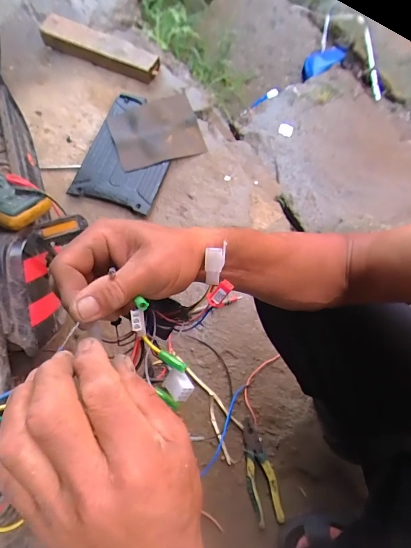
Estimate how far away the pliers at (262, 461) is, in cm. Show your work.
Edges: (243, 428), (265, 527)
True size across the line of sight ≈ 20.4 cm
Size in the image = √((265 − 243)² + (527 − 428)²) = 101 px
Focal length ≈ 350 px
Depth = focal length × true size ÷ size in the image = 350 × 20.4 ÷ 101 = 70.7 cm
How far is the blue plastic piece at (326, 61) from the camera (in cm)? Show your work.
Edges: (301, 72), (346, 50)
True size across the line of sight ≈ 17.7 cm
Size in the image = √((346 − 301)² + (72 − 50)²) = 50 px
Depth = focal length × true size ÷ size in the image = 350 × 17.7 ÷ 50 = 123.9 cm
